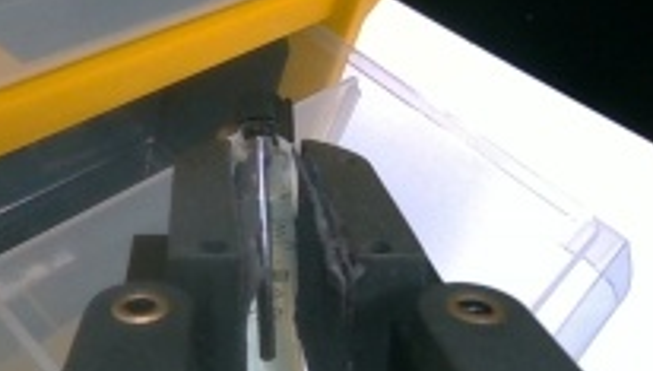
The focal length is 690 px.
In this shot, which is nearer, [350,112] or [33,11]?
[33,11]

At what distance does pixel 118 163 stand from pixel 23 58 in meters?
0.139

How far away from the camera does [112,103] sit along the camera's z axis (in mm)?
134

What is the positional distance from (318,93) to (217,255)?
0.336 feet

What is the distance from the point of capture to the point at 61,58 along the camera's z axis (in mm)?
118

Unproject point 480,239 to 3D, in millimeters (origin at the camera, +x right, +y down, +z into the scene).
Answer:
(37, 13, 182)

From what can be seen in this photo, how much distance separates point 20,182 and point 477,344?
19.8 cm

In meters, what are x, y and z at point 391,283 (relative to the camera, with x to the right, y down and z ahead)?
(0.006, 0.010, 0.077)

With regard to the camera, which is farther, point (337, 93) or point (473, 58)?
point (473, 58)

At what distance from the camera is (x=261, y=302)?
8.7 centimetres

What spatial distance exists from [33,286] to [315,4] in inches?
3.91

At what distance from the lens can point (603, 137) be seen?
1.321 feet

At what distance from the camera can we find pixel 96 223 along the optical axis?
0.127 metres

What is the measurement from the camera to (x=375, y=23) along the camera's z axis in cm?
42.7

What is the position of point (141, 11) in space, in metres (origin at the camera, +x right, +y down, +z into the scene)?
(-0.038, -0.036, 0.136)

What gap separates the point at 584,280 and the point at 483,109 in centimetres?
24.8

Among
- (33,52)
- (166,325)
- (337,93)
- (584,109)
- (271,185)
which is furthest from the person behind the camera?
(584,109)

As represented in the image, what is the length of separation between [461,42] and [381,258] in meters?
0.382

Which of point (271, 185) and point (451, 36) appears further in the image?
point (451, 36)

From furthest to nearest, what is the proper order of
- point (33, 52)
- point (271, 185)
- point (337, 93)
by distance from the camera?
point (337, 93), point (33, 52), point (271, 185)

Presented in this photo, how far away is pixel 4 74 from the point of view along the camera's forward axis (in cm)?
11.0

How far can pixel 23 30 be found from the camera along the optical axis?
0.386 feet

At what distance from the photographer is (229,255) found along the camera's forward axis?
0.253 ft
